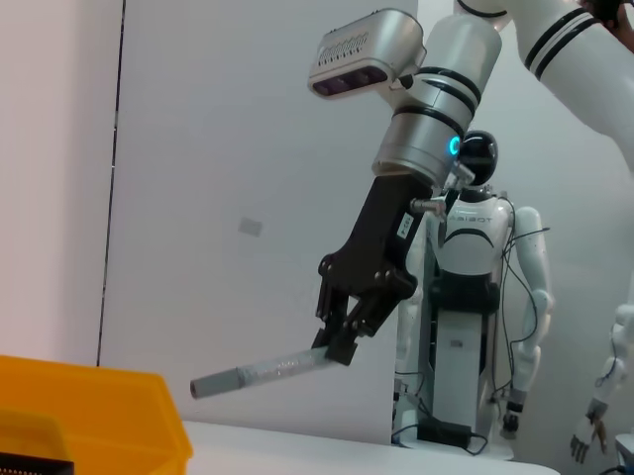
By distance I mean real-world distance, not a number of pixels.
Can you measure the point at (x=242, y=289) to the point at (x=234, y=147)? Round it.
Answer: Roughly 7 inches
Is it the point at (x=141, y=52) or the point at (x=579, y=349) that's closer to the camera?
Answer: The point at (x=141, y=52)
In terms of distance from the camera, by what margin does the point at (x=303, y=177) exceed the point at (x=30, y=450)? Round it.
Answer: Roughly 16 inches
